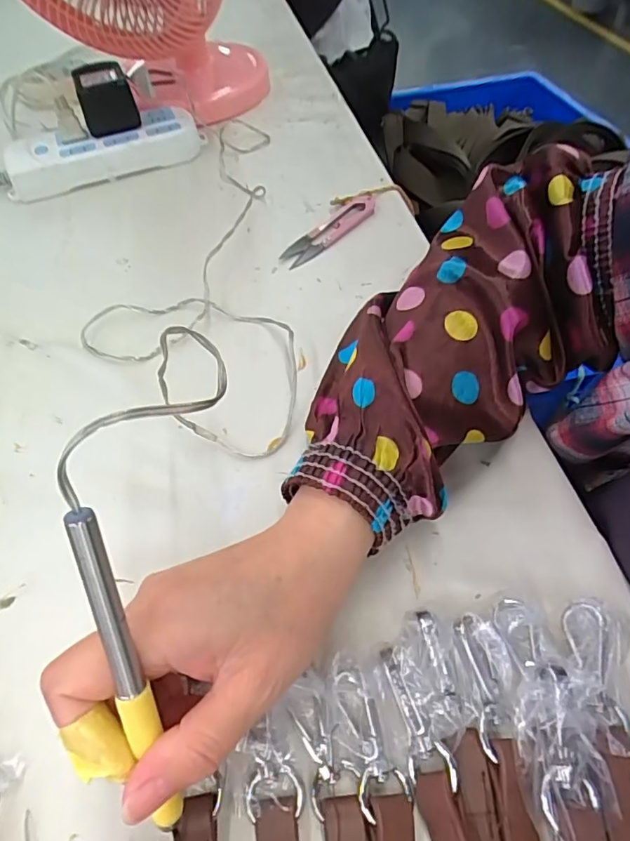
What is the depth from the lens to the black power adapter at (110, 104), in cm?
51.2
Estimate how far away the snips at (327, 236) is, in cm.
43.0
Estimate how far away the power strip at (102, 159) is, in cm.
52.0
